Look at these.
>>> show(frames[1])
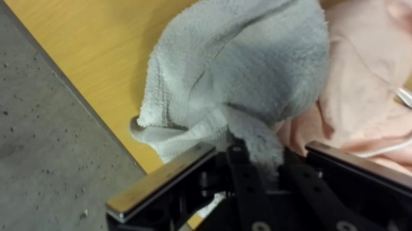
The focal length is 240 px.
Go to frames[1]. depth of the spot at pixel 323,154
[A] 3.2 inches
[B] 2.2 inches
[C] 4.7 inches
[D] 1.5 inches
C
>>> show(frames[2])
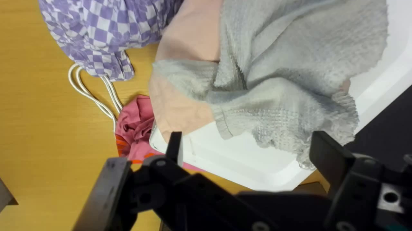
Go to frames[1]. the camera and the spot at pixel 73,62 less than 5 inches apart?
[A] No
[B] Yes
A
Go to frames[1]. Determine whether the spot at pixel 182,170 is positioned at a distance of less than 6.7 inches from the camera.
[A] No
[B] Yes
B
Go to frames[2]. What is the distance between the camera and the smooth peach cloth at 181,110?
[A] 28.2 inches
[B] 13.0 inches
B
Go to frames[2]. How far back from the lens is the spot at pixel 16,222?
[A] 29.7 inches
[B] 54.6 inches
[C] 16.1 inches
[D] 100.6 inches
A
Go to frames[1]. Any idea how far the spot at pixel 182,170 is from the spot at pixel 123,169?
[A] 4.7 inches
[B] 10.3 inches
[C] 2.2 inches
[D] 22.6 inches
B
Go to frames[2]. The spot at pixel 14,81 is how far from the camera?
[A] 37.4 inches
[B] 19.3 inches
B
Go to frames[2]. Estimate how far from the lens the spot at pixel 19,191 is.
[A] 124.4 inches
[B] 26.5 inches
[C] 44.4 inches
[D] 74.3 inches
B
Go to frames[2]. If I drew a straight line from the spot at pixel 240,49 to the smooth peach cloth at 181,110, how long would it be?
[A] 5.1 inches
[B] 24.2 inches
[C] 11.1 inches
A
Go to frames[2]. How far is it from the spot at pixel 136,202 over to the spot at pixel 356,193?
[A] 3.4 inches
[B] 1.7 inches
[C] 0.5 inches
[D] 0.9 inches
A
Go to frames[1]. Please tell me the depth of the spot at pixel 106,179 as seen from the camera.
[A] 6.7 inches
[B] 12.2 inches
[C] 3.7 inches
B
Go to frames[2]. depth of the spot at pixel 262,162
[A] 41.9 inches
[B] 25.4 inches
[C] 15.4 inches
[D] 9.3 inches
C
